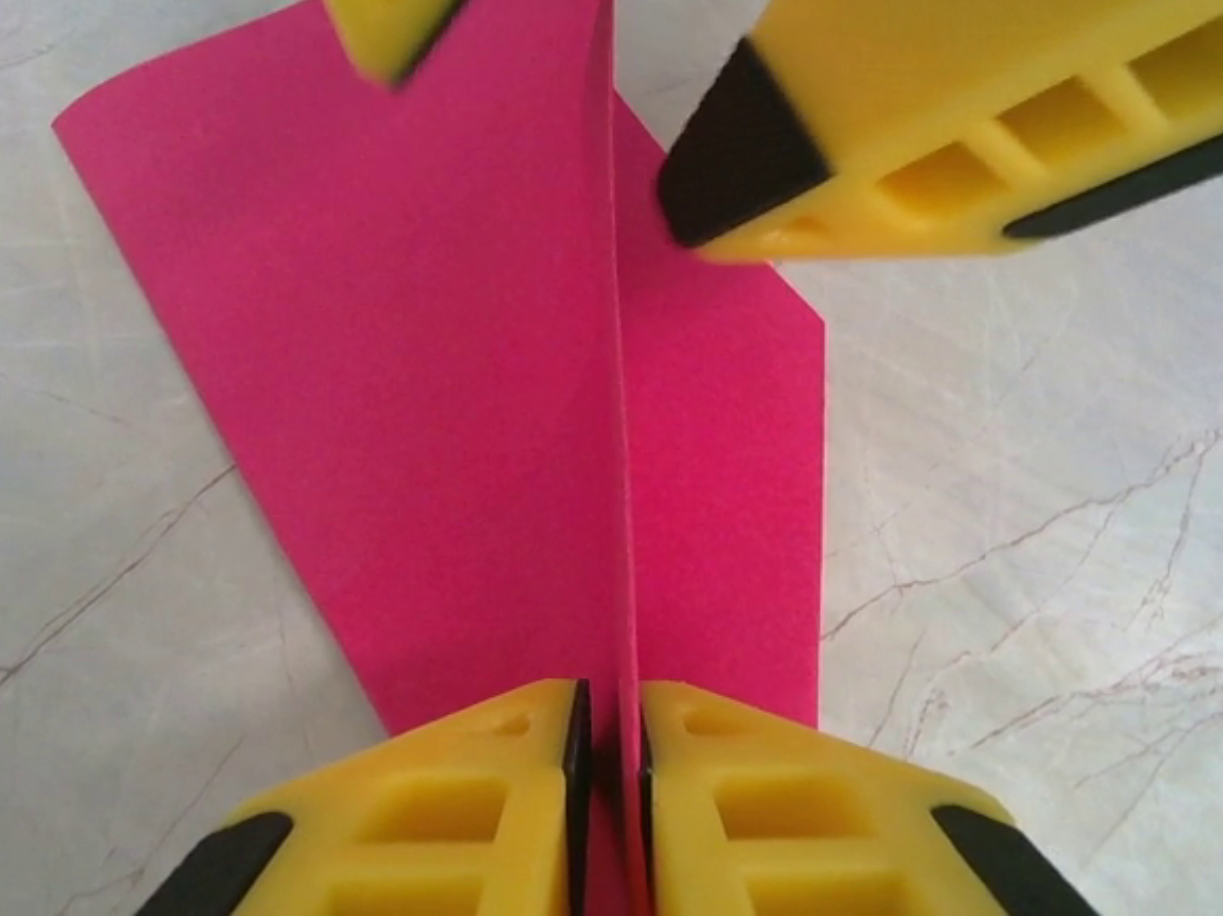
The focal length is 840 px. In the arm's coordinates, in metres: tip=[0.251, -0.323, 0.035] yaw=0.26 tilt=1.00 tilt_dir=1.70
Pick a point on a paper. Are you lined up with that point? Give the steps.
Paper: at (482, 397)
Going straight down, the gripper lands at: (588, 741)
Gap right in the image ≈ -0.017 m
Gap up in the image ≈ 0.050 m
Image right, in the arm's axes = (cos(yaw), sin(yaw)) = (cos(0.26), sin(0.26)) = (0.966, 0.257)
Image up, in the arm's axes = (-sin(yaw), cos(yaw)) = (-0.257, 0.966)
Move = gap right × image right + gap up × image up = -0.017 × (0.966, 0.257) + 0.050 × (-0.257, 0.966) = (-0.029, 0.044) m
Goal = tip + move = (0.251, -0.323) + (-0.029, 0.044) = (0.222, -0.279) m
Length of the move = √((-0.029)² + 0.044²) = 0.053 m
Lined up (within 0.02 m)? 0.053 ≥ 0.02, so no
